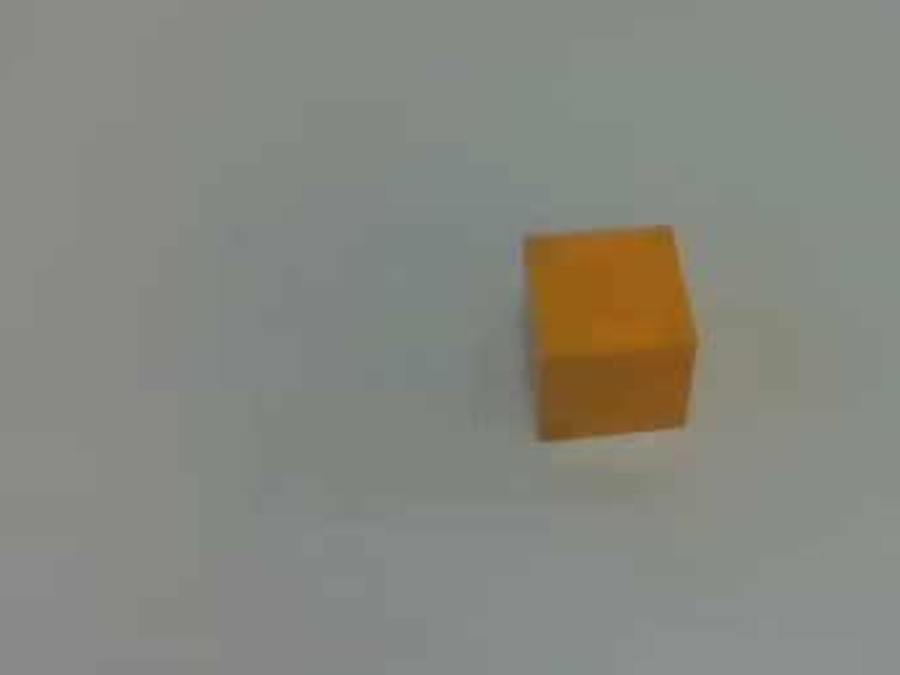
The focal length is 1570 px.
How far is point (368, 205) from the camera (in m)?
0.47
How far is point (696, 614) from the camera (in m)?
0.40
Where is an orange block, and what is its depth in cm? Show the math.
Position in the image: (614, 332)
Edge pixels: (601, 231), (621, 434)
Size in pixels = √((621 - 601)² + (434 - 231)²) = 204 px
Real size ≈ 5.5 cm
Distance = focal length · real size / size in pixels = 1570 · 5.5 / 204 = 42.3 cm
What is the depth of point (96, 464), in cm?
41.7
